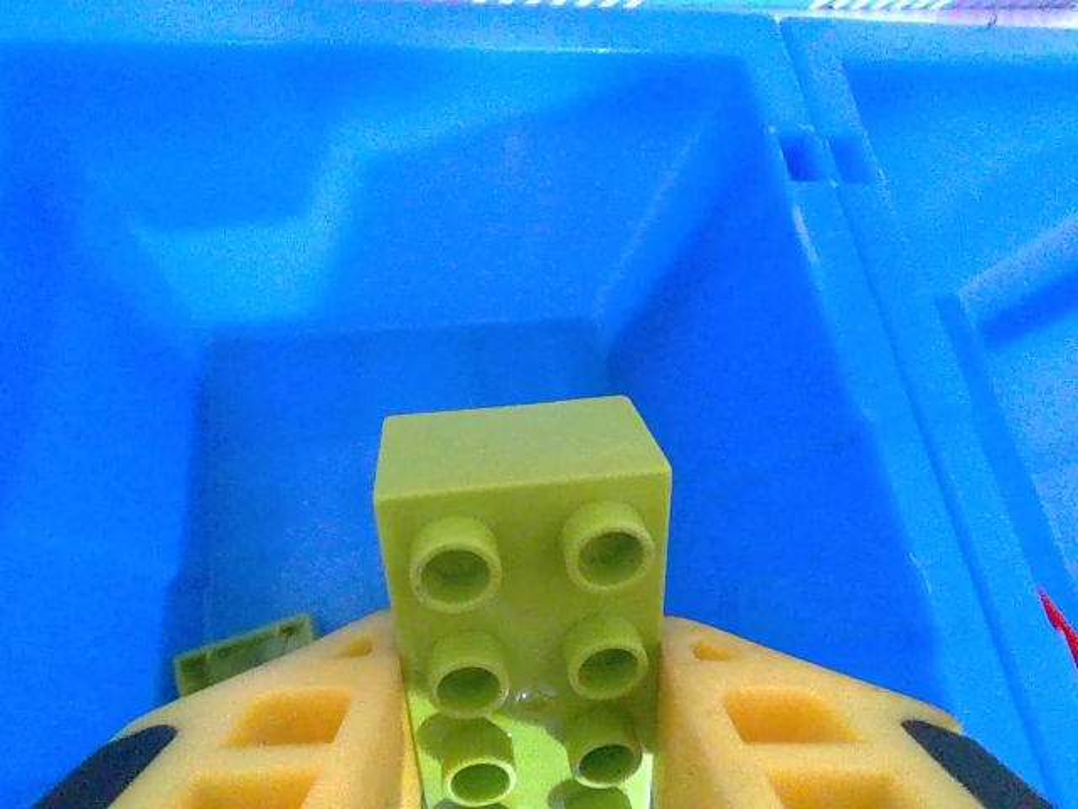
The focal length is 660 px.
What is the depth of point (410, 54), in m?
0.122
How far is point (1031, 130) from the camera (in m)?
0.166
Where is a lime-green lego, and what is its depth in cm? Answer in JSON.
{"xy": [526, 514], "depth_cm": 7.2}
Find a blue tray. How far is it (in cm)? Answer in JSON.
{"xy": [379, 211], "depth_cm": 16.2}
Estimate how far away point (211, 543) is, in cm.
18.5
